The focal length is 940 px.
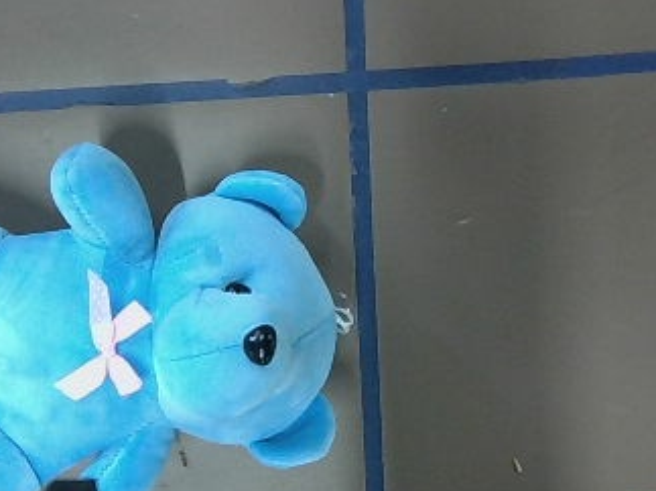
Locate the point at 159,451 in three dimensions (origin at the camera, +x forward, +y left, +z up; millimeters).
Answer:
(438, 79, -97)

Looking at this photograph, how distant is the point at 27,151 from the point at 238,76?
0.11 m

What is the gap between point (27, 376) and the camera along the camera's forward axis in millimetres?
417

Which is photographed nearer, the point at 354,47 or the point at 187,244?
the point at 187,244

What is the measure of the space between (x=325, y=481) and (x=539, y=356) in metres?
0.13

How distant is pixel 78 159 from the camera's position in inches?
16.12

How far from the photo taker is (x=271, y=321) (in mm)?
406

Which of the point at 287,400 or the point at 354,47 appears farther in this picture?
the point at 354,47

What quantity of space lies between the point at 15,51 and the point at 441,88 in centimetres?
21.1

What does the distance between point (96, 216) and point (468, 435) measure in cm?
22.1

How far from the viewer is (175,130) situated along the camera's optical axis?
46.8cm

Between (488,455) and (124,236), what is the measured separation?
0.720ft

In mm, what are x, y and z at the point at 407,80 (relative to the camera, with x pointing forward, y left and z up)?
(469, -39, 82)

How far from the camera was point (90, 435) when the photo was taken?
42.3cm

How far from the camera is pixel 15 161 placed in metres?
0.47

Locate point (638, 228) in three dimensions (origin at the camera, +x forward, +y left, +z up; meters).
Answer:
(0.480, -0.157, 0.009)

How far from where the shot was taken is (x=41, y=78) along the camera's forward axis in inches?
18.29

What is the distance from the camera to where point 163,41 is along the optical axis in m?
0.46

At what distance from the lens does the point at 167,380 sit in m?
0.40

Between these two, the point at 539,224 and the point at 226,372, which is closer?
the point at 226,372

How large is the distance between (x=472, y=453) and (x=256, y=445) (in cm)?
11.7
